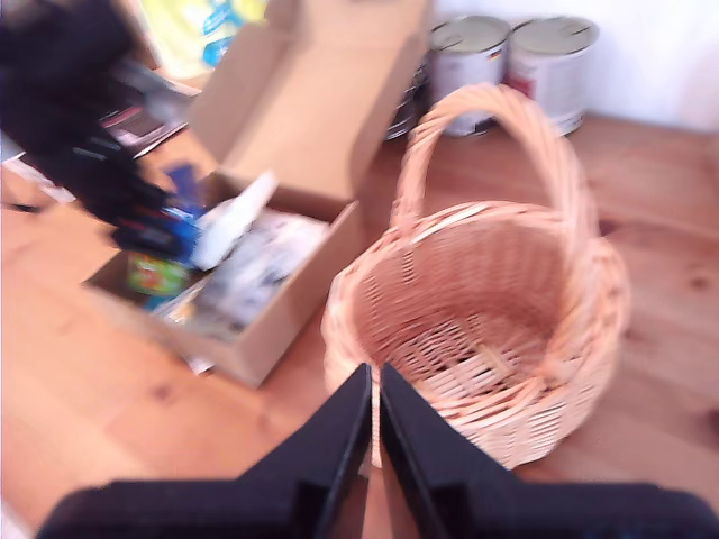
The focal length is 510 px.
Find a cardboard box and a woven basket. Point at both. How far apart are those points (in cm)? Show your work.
Cardboard box: at (298, 101), depth ≈ 61.9 cm
Woven basket: at (492, 302), depth ≈ 47.9 cm
Gap in the image plane ≈ 31.0 cm
Depth gap = 61.9 − 47.9 = 14.0 cm
Straight-line distance = √(gap in the image plane² + depth gap²) = √(31.0² + 14.0²) = 34.0 cm
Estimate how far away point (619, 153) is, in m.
0.63
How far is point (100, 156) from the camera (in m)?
0.37
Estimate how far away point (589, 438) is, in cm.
39.8
